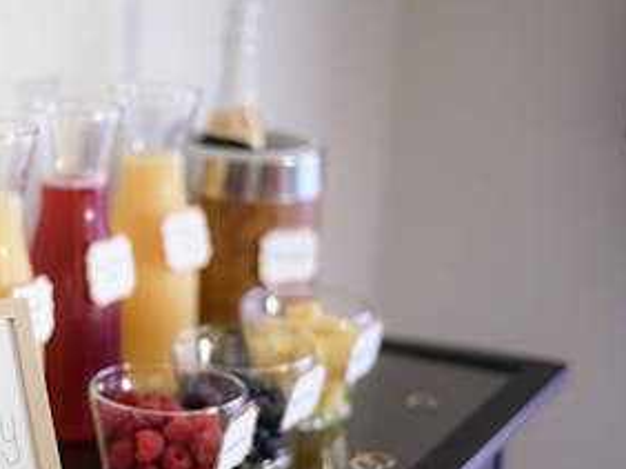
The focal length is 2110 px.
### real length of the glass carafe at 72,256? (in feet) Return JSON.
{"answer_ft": 0.9}

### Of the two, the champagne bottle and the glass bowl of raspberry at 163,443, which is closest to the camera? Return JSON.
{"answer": "glass bowl of raspberry"}

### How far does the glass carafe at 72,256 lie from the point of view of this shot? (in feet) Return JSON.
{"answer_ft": 5.3}

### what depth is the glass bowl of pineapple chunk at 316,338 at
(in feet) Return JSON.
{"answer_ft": 5.6}

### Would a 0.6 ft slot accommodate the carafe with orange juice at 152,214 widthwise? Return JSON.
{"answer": true}

